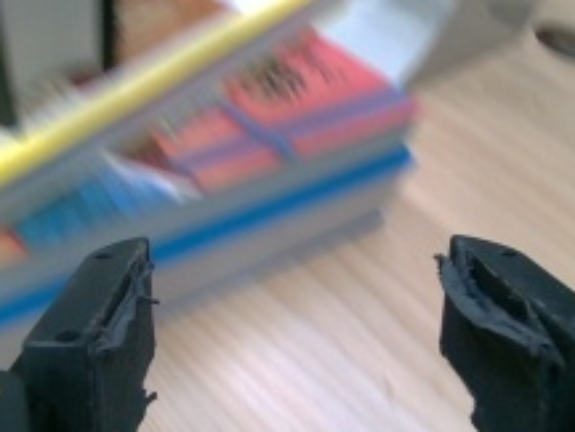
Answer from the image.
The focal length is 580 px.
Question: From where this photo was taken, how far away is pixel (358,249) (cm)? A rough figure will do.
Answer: 23

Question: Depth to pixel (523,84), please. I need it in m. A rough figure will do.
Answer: 0.34

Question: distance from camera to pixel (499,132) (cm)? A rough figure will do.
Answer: 30

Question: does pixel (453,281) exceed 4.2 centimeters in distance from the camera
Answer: Yes

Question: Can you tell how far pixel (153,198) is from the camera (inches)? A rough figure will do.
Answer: 6

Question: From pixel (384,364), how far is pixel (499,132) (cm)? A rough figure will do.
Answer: 16

